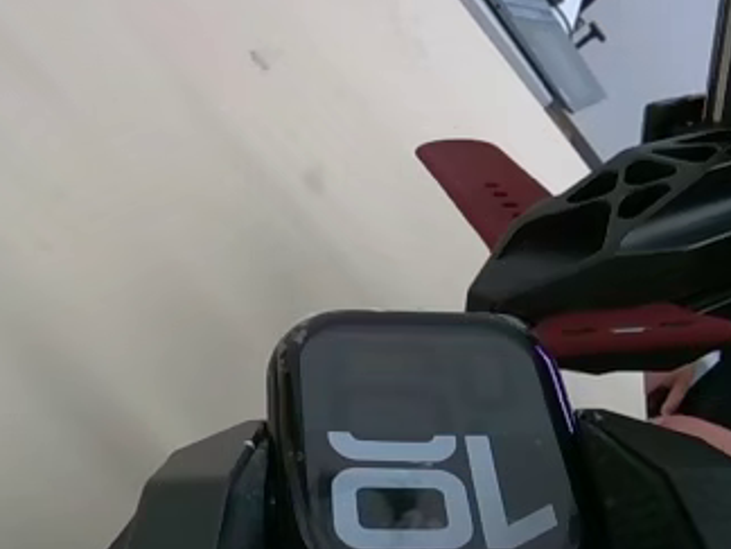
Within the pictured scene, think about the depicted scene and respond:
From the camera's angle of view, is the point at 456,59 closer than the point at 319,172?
No

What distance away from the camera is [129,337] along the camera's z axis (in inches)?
7.90

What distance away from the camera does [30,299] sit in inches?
7.29

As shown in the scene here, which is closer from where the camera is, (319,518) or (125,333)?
(319,518)

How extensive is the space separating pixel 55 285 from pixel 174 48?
0.12 metres

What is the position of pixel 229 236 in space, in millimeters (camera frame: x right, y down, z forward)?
(-39, -10, 253)

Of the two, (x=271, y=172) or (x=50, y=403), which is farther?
(x=271, y=172)

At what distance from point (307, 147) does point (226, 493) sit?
249 millimetres

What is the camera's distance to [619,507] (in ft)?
0.28

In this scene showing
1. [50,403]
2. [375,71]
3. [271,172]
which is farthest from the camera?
[375,71]

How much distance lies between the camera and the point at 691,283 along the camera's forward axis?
0.404 feet

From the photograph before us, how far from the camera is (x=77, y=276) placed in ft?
0.65

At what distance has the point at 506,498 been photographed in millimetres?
88

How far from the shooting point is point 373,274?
30.7 cm

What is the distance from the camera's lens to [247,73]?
0.31m

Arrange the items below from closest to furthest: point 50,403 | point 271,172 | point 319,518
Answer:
1. point 319,518
2. point 50,403
3. point 271,172

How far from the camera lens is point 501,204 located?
0.489 feet

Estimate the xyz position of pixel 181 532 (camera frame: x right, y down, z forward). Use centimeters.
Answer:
(-1.6, 2.2, 7.3)

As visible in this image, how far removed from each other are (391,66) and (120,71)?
0.677 ft

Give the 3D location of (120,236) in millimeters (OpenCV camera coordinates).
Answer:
(-59, -9, 217)

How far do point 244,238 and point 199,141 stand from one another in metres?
0.03

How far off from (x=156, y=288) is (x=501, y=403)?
0.447 feet
